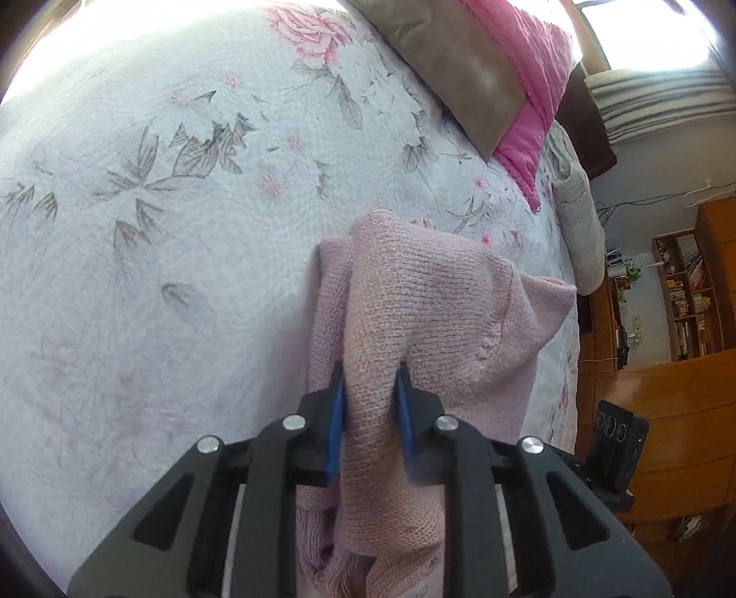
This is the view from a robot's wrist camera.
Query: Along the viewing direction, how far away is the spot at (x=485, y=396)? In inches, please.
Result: 6.5 inches
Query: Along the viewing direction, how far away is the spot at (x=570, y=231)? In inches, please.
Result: 32.1 inches
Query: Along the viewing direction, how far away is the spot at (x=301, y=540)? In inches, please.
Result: 4.5 inches
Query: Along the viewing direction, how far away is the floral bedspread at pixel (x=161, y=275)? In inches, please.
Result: 3.4 inches
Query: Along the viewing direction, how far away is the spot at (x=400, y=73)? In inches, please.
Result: 9.7 inches
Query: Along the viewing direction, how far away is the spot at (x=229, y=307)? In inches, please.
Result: 4.4 inches
